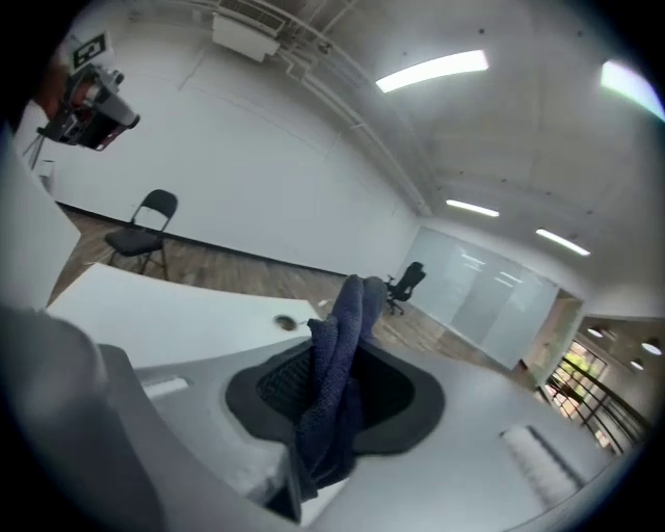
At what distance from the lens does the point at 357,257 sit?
3825mm

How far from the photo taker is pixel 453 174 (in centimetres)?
306.3

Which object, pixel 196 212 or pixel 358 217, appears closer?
pixel 196 212

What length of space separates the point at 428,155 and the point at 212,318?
446.2 cm

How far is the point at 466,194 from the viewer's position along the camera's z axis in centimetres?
326.0

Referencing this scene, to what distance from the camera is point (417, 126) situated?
2278 mm

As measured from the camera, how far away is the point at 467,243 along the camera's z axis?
3451 millimetres

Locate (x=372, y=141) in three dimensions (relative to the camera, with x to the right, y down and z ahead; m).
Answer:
(0.611, -2.106, 2.278)

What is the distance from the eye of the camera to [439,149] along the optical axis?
2575 mm

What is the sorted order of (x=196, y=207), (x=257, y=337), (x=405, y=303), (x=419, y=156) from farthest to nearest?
(x=405, y=303) > (x=419, y=156) > (x=196, y=207) > (x=257, y=337)

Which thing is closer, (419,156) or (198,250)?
(198,250)

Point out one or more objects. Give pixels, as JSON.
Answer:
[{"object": "cloth", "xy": [337, 357]}]

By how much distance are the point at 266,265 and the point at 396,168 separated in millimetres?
3094

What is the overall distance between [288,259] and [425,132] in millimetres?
3726

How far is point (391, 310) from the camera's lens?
3.01 m

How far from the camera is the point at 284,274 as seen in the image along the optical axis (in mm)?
2481

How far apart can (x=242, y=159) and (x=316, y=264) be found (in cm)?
230.2

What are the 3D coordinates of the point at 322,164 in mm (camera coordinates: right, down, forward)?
(-254, -1743, 2490)
